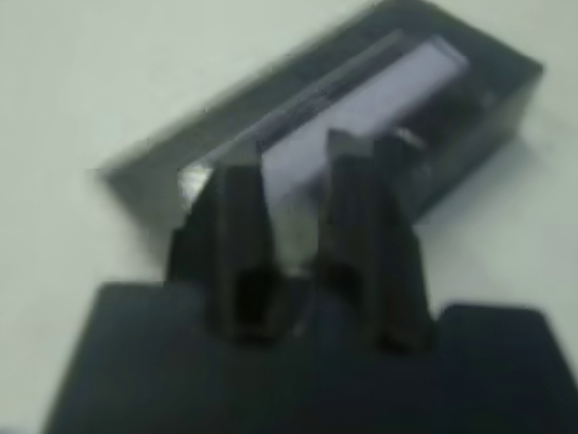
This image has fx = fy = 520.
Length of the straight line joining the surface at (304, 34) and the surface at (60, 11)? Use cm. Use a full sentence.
Between the surface at (304, 34) and the surface at (60, 11), the distance is 10.1 cm.
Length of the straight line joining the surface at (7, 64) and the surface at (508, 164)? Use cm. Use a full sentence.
Between the surface at (7, 64) and the surface at (508, 164), the distance is 17.9 cm.
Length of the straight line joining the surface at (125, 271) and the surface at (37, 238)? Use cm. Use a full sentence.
Between the surface at (125, 271) and the surface at (37, 238), the distance is 3.0 cm.
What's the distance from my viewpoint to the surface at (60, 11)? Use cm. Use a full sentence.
Along the camera's viewing axis, the surface at (60, 11) is 20.8 cm out.
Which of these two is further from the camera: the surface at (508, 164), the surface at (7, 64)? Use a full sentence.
Seen from the camera, of the surface at (508, 164) and the surface at (7, 64) the further one is the surface at (7, 64).
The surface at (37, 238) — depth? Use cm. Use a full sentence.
The surface at (37, 238) is at a depth of 14.6 cm.
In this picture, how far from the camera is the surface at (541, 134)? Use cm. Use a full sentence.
From where the picture was taken, the surface at (541, 134) is about 16.1 cm away.
